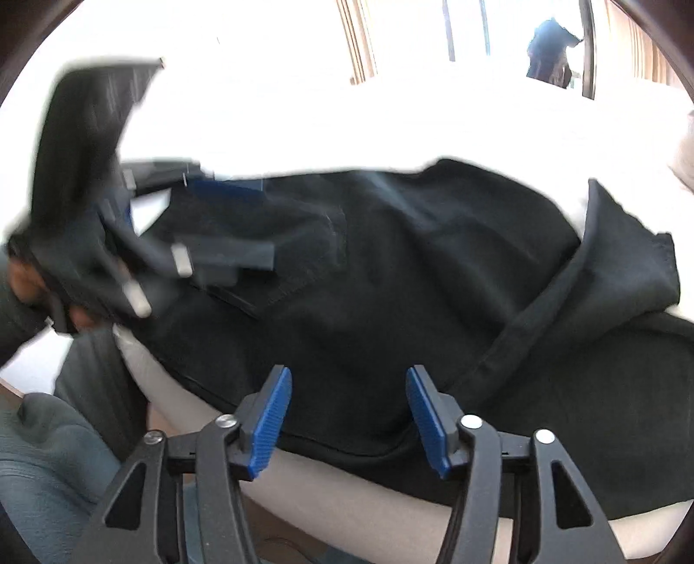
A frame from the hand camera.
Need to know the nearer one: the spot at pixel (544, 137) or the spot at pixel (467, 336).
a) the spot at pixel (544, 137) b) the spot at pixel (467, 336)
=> b
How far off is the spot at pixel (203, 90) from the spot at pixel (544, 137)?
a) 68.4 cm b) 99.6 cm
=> b
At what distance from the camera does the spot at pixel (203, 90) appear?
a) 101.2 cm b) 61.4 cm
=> b
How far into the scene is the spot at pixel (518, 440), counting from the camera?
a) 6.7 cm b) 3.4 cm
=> a
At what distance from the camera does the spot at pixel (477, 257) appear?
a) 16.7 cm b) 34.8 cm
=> a
